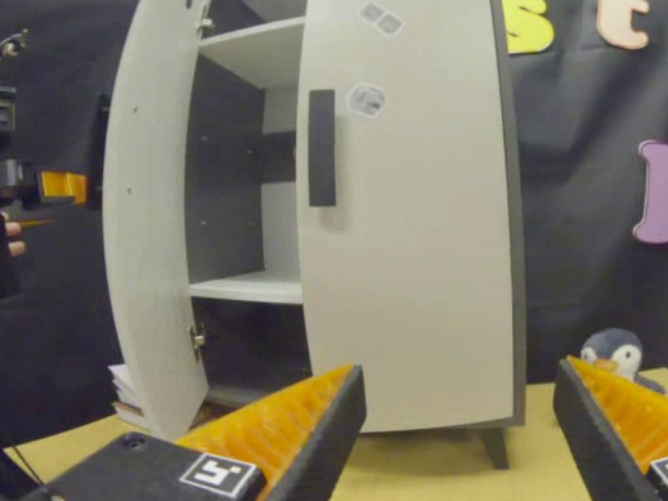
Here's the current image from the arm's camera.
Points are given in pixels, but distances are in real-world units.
- point-to-point distance the spot at (381,214)–the spot at (447,437): 48.2 cm
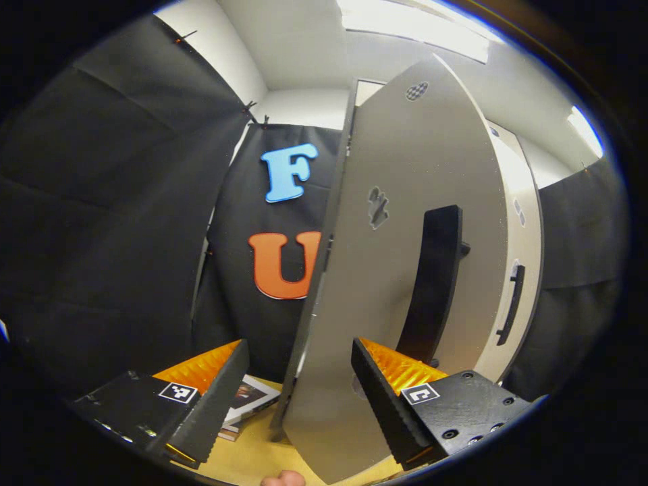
- point-to-point distance the spot at (337,222)–the spot at (312,376): 25.3 cm
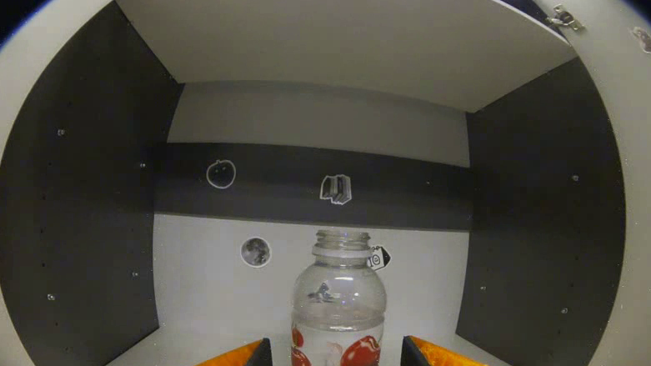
- point-to-point distance the spot at (272,242)–the spot at (135,198): 19.3 cm
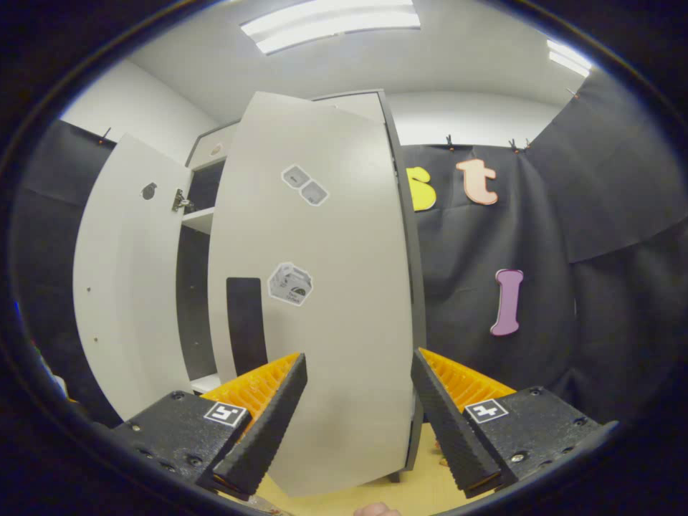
- point-to-point distance the spot at (463,355)–the spot at (362,384): 64.1 cm
